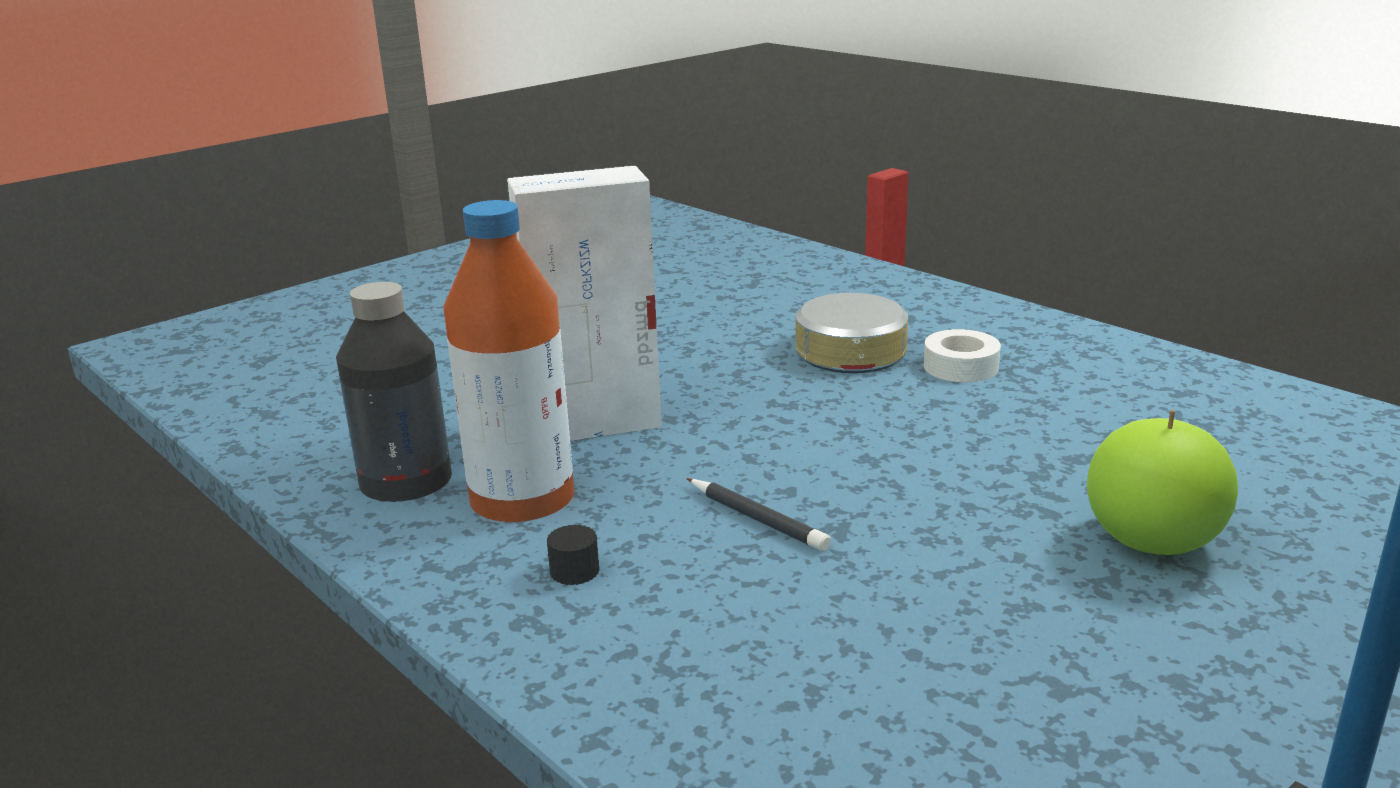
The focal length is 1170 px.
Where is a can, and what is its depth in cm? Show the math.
Location: (851, 332)
Edges: (796, 333), (907, 333)
Size in the image = 907 - 796 = 111 px
Real size ~ 8.2 cm
Distance = focal length * real size / size in the image = 1170 * 8.2 / 111 = 86.4 cm
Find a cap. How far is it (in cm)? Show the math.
Location: (573, 554)
Edges: (570, 525), (575, 584)
Size in the image = sqrt((575 - 570)**2 + (584 - 525)**2) = 59 px
Real size ~ 3.2 cm
Distance = focal length * real size / size in the image = 1170 * 3.2 / 59 = 63.5 cm
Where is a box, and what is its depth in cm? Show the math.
Location: (598, 291)
Edges: (577, 171), (605, 435)
Size in the image = sqrt((605 - 577)**2 + (435 - 171)**2) = 265 px
Real size ~ 17.7 cm
Distance = focal length * real size / size in the image = 1170 * 17.7 / 265 = 78.1 cm
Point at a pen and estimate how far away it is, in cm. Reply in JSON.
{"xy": [764, 514], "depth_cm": 68.0}
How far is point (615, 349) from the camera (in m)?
0.77
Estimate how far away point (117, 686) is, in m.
1.68
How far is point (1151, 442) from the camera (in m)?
0.62
